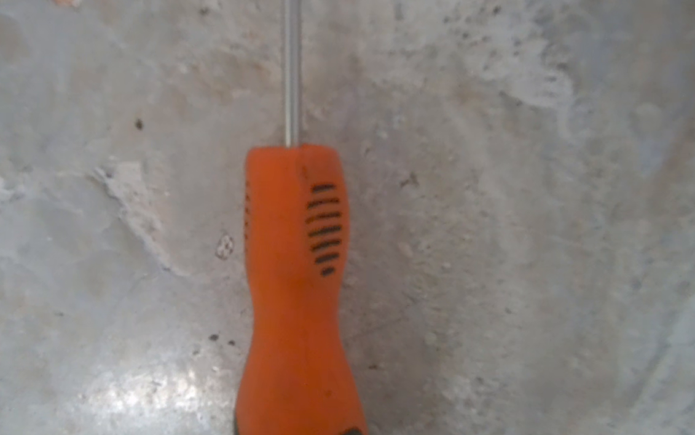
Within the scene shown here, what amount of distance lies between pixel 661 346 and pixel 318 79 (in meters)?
0.089

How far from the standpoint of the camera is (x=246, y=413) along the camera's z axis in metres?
0.069

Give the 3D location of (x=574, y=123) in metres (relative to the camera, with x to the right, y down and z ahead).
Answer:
(0.042, -0.016, 0.083)

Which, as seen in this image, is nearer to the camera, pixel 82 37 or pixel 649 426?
pixel 82 37

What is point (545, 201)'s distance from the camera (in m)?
0.086

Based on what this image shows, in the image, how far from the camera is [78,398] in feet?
0.302

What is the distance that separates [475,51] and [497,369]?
6.2 centimetres

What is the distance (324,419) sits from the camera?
2.69 inches

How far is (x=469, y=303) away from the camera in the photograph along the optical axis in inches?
3.56

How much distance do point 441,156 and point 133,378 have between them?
0.083 metres

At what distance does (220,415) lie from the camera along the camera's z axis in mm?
94

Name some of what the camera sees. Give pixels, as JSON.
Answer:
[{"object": "screwdriver", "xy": [293, 323]}]

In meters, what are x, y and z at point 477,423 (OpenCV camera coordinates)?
(0.029, 0.044, 0.097)

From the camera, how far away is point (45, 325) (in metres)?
0.088

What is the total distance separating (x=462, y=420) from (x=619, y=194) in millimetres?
56

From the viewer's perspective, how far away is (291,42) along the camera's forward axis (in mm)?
77
